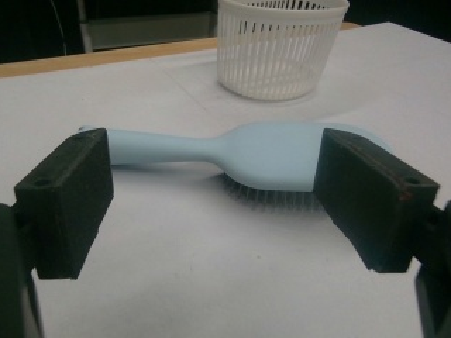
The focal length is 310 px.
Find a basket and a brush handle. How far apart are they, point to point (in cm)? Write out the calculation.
Basket: at (278, 33), depth ≈ 28.7 cm
Brush handle: at (137, 148), depth ≈ 22.3 cm
Difference across the image ≈ 16.4 cm
Depth difference = 28.7 − 22.3 = 6.4 cm
Total distance = √(difference across the image² + depth difference²) = √(16.4² + 6.4²) = 17.6 cm
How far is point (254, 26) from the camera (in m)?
0.287
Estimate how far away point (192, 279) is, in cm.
17.3
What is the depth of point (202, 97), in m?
0.340
